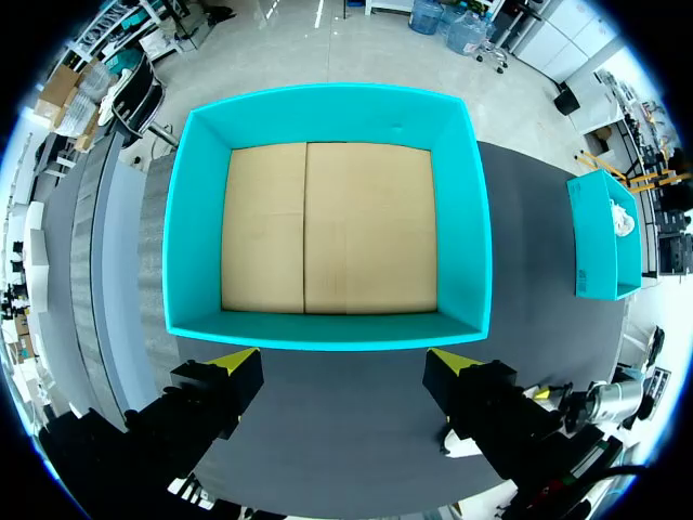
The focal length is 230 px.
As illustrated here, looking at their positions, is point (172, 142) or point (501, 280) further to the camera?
point (172, 142)

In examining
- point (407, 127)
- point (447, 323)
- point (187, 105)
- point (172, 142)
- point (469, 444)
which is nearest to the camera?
point (447, 323)

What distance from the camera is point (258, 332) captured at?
0.236m

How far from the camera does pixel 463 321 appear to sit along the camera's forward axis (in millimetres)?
255

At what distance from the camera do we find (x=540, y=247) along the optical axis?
0.350 metres

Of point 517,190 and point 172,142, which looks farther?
point 172,142

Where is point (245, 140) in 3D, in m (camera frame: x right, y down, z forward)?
(-0.166, -0.209, 0.315)

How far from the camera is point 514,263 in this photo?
0.350 metres

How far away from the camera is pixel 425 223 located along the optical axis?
1.136ft

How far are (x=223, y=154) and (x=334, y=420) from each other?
0.507 meters

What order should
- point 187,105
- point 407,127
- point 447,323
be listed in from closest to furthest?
point 447,323
point 407,127
point 187,105

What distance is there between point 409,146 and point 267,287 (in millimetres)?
331

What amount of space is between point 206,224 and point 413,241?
0.318 m

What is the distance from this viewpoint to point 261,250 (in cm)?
34.1

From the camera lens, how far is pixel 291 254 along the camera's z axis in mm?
341

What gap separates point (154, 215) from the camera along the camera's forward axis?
13.65 inches

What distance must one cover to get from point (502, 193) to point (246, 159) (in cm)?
47.9

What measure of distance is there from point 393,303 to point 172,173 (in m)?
0.363

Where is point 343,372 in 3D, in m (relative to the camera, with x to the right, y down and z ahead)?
(-0.002, 0.174, 0.347)

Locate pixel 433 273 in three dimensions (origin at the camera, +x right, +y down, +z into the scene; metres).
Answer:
(0.142, 0.012, 0.347)

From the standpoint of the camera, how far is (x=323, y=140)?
33.8cm

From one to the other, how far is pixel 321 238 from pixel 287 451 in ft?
1.410

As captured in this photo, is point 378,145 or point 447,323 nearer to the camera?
point 447,323
